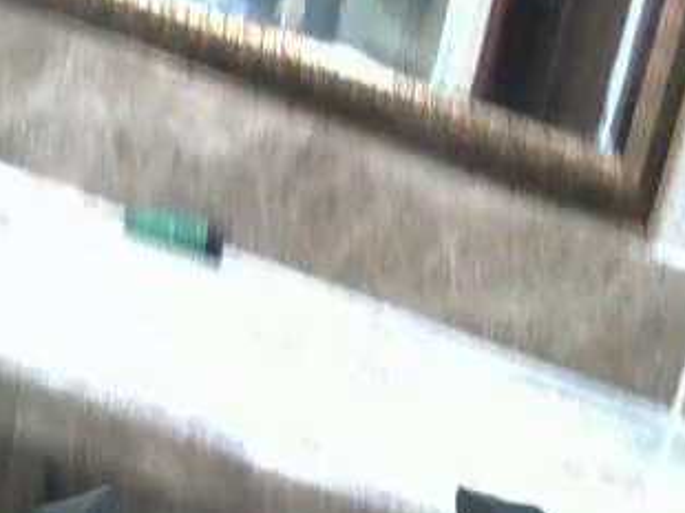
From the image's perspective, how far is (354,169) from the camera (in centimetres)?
73.1

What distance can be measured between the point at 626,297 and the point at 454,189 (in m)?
0.195

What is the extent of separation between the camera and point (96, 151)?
718mm

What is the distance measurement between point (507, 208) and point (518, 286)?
0.061 metres

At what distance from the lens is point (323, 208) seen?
2.411 feet

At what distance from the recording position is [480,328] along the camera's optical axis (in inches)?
29.71

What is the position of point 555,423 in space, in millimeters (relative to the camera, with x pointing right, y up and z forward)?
(182, -109, 649)

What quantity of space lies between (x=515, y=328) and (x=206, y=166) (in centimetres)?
33.9

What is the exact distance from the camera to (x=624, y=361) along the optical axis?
0.772 meters

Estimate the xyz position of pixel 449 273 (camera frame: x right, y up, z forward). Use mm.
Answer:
(106, -13, 749)

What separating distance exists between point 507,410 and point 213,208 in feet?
1.048

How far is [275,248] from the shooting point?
2.421 feet

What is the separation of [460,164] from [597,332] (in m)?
0.194

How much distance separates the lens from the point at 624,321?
76.9 cm

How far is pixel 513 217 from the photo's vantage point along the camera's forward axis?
0.747 m

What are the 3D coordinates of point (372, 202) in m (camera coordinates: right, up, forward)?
(0.028, 0.040, 0.736)

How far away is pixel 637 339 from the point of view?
2.532ft
